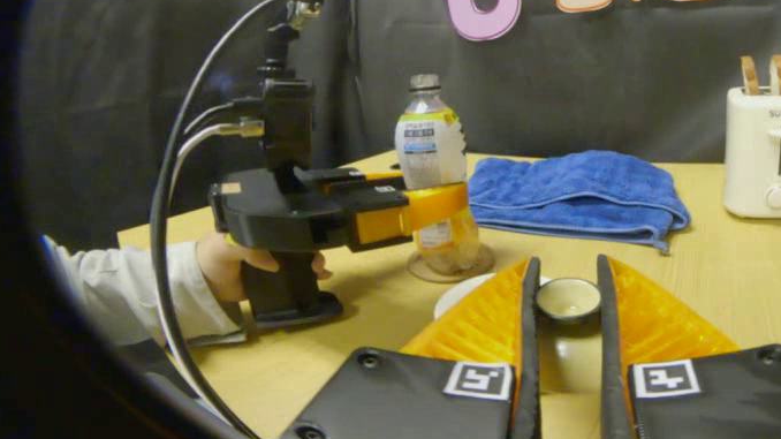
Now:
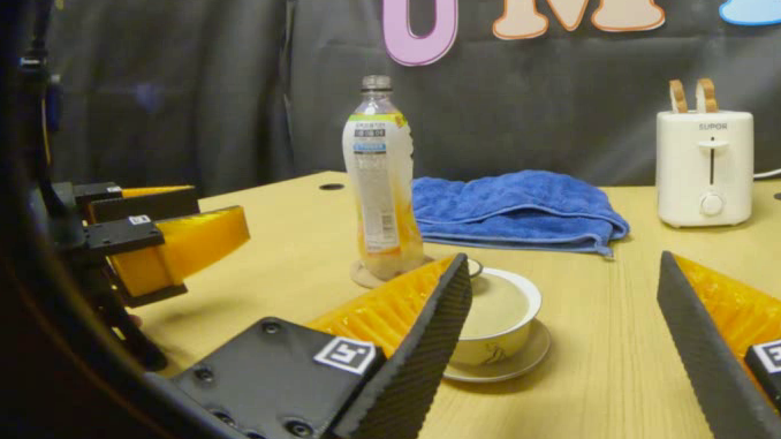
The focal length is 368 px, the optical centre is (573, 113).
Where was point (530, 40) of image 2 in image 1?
[596, 12]
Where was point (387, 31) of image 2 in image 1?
[452, 8]
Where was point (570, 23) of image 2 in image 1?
out of view
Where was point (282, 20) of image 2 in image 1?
[346, 3]
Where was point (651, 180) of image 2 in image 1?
[721, 162]
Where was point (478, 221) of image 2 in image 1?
[538, 207]
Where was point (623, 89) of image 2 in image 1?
[696, 60]
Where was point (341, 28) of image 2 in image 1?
[406, 7]
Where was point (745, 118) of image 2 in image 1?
out of view
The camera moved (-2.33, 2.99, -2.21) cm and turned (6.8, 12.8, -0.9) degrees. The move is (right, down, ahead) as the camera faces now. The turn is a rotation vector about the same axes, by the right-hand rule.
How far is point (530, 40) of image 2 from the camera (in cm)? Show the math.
Same point in image 1: (596, 12)
Lens distortion: too large to triangulate
Estimated depth ≈ 79.4 cm
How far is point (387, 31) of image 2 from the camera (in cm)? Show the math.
Same point in image 1: (452, 8)
Lens distortion: too large to triangulate
Estimated depth ≈ 85.2 cm
